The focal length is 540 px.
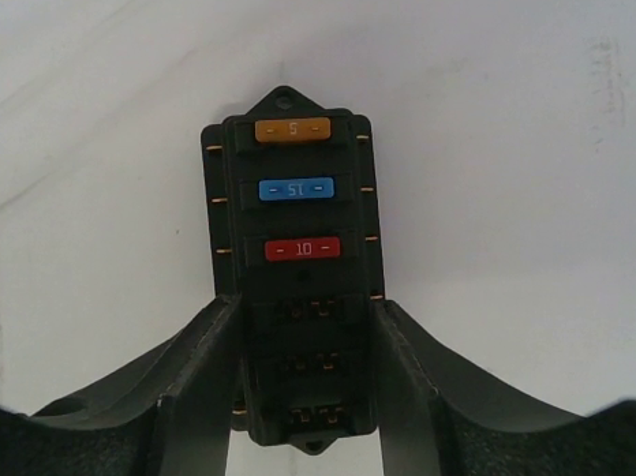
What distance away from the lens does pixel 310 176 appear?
14.1cm

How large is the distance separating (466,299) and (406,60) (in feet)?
0.261

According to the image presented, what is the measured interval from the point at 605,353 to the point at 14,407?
7.56 inches

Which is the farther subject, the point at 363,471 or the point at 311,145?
the point at 363,471

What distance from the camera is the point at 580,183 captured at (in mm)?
177

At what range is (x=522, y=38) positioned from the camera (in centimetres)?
17.5

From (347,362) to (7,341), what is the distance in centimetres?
10.6

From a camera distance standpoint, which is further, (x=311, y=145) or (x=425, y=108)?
(x=425, y=108)

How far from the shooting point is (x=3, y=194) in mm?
163

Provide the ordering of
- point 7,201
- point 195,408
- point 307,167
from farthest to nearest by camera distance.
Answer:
point 7,201 > point 307,167 > point 195,408

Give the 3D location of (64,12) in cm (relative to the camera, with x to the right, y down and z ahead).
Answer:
(-7.7, -6.9, 16.3)

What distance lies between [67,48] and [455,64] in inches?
4.78

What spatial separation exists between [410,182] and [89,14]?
0.368ft

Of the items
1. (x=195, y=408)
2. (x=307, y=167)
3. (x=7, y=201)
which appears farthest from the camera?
(x=7, y=201)

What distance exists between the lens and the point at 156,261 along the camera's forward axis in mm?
167

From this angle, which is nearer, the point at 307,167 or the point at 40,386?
the point at 307,167

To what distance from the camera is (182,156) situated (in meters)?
0.167

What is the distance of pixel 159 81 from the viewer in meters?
0.166

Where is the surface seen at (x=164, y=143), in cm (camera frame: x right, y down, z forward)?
(-4.8, -2.9, 16.7)

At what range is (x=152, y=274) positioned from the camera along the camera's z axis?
167 mm

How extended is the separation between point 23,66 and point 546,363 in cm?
19.1

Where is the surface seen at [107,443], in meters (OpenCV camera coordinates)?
(-0.019, 0.019, 0.048)

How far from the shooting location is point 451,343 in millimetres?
175
